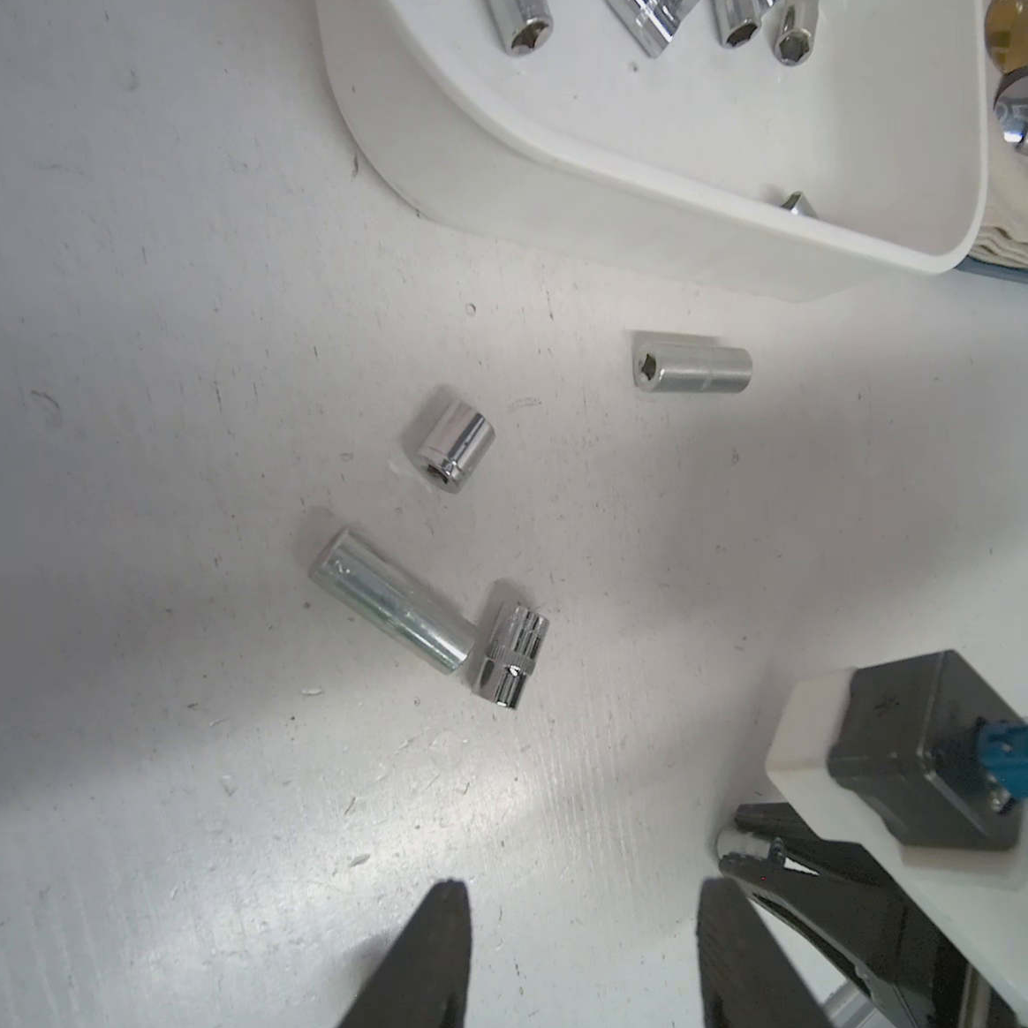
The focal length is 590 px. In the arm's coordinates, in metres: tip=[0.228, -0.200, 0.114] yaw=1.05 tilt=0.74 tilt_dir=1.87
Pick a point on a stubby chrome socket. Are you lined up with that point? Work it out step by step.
Stubby chrome socket: at (519, 625)
Spot straight below the gripper: (369, 743)
Offset right in the image: about 0.045 m
Offset up in the image: about 0.033 m
Image right, in the arm's axes = (cos(yaw), sin(yaw)) = (cos(1.05), sin(1.05)) = (0.498, 0.867)
Image up, in the arm's axes = (-sin(yaw), cos(yaw)) = (-0.867, 0.498)
Move = offset right * image right + offset up * image up = 0.045 * (0.498, 0.867) + 0.033 * (-0.867, 0.498) = (-0.006, 0.055) m
New position = tip + move = (0.228, -0.200) + (-0.006, 0.055) = (0.222, -0.145) m
Length of the move = sqrt((-0.006)^2 + 0.055^2) = 0.055 m
Lined up (within 0.02 m)? 0.055 >= 0.02, so no
